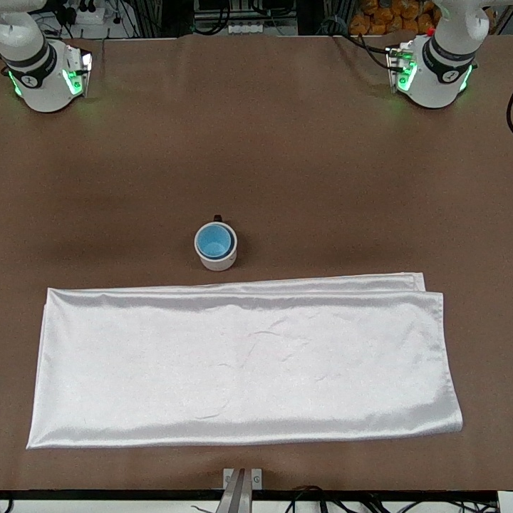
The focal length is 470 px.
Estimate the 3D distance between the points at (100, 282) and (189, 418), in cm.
37.9
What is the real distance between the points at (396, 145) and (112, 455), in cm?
100.0
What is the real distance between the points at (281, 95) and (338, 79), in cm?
17.6
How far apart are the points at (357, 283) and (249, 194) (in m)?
0.346
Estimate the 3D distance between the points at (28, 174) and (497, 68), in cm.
129.9
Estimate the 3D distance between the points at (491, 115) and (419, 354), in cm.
69.1
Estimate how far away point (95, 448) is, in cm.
97.1
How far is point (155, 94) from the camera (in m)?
1.284
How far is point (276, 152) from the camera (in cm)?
122.1
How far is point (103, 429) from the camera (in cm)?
99.6
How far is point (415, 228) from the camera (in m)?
1.142
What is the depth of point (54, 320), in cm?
106.1
